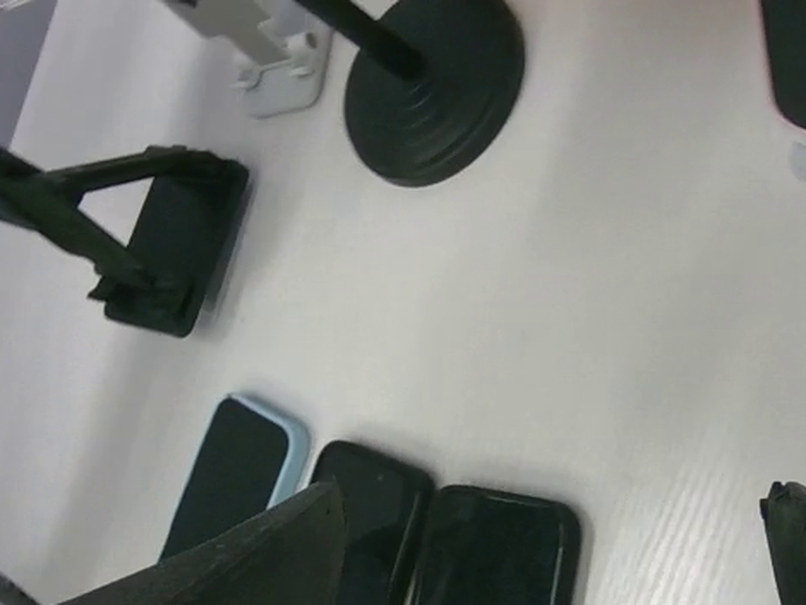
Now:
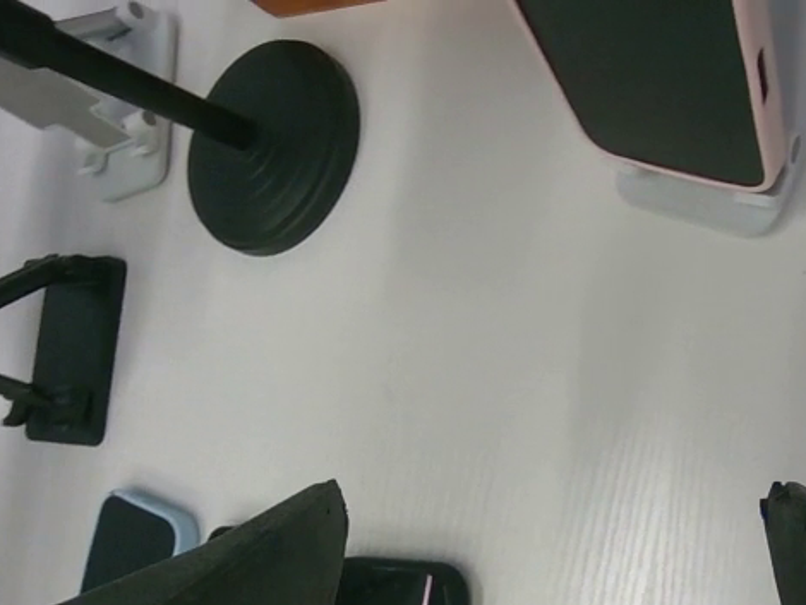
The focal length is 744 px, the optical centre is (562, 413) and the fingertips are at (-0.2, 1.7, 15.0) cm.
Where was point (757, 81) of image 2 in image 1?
out of view
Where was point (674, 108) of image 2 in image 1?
out of view
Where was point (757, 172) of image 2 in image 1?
out of view
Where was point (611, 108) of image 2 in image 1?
out of view
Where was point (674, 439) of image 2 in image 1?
out of view
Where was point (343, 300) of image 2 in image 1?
[484, 240]
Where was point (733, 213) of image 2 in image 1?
out of view
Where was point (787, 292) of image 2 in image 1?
out of view
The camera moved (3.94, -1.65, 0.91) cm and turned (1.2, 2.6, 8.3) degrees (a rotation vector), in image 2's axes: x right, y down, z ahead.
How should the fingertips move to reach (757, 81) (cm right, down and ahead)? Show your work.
Same point in image 1: out of view, so can't triangulate
Depth by eye ≈ 19.6 cm
Right of the camera = (x - centre x) × depth / focal length = (757 - 562) × 19.6 / 744 = 5.1 cm
Down from the camera = (y - centre y) × depth / focal length = (81 - 413) × 19.6 / 744 = -8.7 cm
From the fingertips = (right, down, depth) - fingertips = (5.1, -8.7, 19.6) - (-0.2, 1.7, 15.0) = (5.3, -10.4, 4.6) cm
Would closing now pinch that exact spot? no
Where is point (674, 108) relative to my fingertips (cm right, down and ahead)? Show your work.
Same point in image 1: out of view, so can't triangulate
Depth by eye ≈ 22.3 cm
Right of the camera = (x - centre x) × depth / focal length = (674 - 562) × 22.3 / 744 = 3.4 cm
Down from the camera = (y - centre y) × depth / focal length = (108 - 413) × 22.3 / 744 = -9.1 cm
From the fingertips = (right, down, depth) - fingertips = (3.4, -9.1, 22.3) - (-0.2, 1.7, 15.0) = (3.6, -10.8, 7.3) cm
Would closing now pinch that exact spot? no
